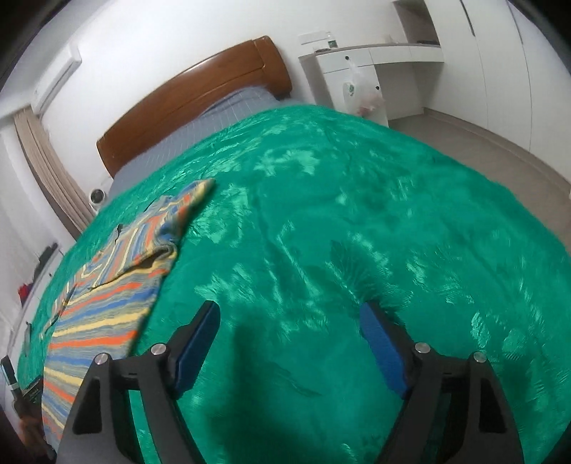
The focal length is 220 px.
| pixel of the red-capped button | not in frame |
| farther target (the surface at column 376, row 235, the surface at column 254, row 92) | the surface at column 254, row 92 |
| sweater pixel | column 107, row 307 |
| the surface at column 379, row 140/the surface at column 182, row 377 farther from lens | the surface at column 379, row 140 |
